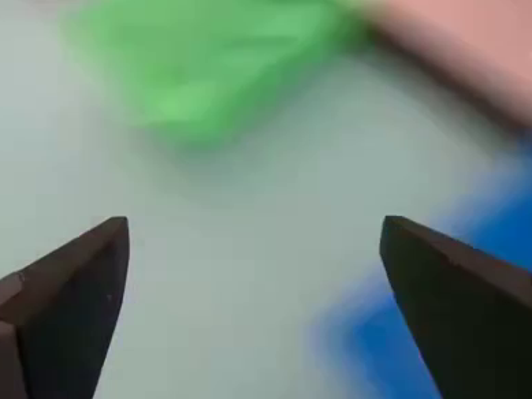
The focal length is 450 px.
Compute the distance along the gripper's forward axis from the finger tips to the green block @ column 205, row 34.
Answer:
22.0 centimetres.
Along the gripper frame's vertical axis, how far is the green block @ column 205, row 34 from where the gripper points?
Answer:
2.9 centimetres up.
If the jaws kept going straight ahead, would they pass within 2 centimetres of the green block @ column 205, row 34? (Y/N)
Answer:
N.
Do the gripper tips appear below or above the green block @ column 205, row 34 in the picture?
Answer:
Below.
